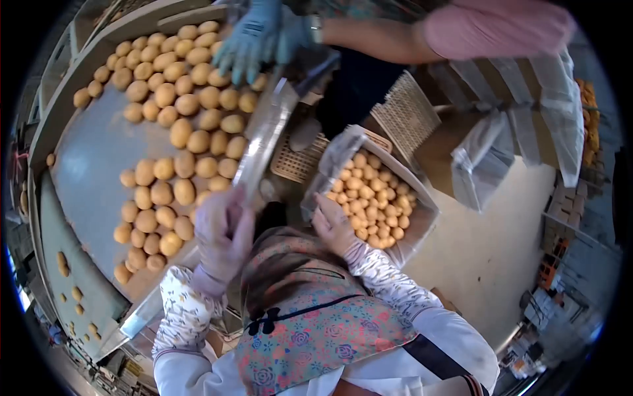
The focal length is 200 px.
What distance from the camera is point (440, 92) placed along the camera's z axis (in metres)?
1.003

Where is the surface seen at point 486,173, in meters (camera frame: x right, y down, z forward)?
(0.867, -0.124, 0.775)

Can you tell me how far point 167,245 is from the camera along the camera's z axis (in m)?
0.318

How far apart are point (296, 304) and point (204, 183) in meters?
0.277

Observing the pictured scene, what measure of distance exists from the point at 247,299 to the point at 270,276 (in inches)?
3.52

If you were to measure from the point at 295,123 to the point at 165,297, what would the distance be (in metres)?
0.841

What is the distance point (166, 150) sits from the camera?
0.301 metres

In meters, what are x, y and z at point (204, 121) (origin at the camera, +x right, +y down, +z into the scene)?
(-0.211, -0.143, 0.321)

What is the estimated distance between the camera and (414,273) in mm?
1658

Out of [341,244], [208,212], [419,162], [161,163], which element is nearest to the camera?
[208,212]

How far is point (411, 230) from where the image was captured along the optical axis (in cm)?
78.3

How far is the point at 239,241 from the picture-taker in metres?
0.252

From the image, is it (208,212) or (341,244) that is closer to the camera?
(208,212)

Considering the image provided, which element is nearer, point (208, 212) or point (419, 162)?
point (208, 212)

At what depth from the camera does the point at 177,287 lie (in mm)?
228

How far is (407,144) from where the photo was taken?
3.325 ft

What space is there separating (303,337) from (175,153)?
0.365 meters

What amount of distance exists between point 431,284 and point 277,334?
223.9cm

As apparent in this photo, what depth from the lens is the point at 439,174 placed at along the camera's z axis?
39.57 inches

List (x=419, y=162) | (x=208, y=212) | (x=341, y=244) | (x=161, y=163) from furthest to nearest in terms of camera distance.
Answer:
(x=419, y=162), (x=341, y=244), (x=161, y=163), (x=208, y=212)

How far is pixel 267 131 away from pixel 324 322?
0.285 m

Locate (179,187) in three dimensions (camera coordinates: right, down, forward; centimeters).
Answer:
(-25.4, -2.0, 31.4)
